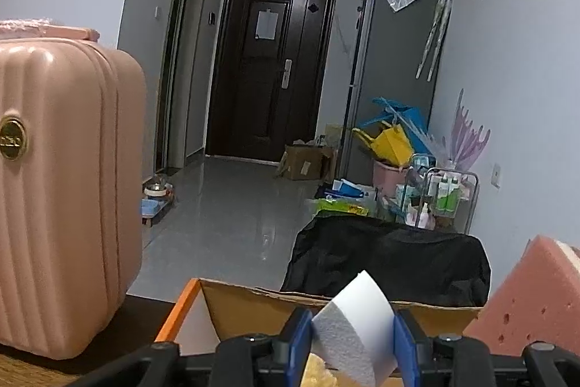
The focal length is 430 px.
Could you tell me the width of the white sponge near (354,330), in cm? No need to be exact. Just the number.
3
